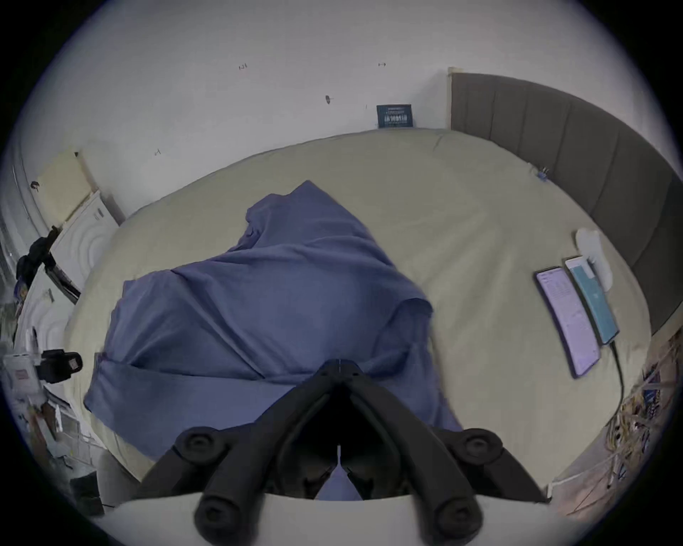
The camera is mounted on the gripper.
Please compute the straight-line distance between the spot at 308,126 and the spot at 340,204. Answer in cm. Tell me briefly. Answer: About 70.8 cm apart.
Looking at this photo, what's the depth of the spot at 482,322 in cm? Answer in a sentence. Answer: That's 18.2 cm.
What depth does the camera see the spot at 277,212 at in cm? Tell me briefly. Answer: 33.3 cm, roughly.
